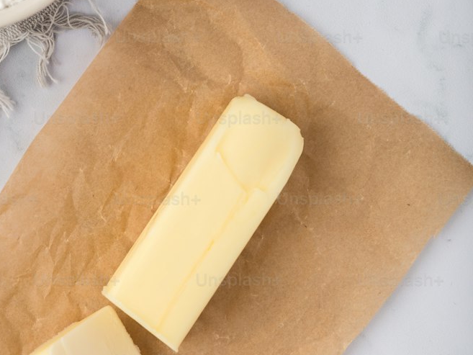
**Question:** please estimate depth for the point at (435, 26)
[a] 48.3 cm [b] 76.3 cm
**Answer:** a

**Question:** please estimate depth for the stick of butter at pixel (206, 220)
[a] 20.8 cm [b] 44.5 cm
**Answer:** b

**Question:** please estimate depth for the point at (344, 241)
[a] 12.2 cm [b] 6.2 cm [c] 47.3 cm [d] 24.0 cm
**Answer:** c

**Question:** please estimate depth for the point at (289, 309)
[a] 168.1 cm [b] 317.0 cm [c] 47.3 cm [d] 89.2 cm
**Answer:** c

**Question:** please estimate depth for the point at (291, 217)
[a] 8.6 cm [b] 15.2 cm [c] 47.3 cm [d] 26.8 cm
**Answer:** c

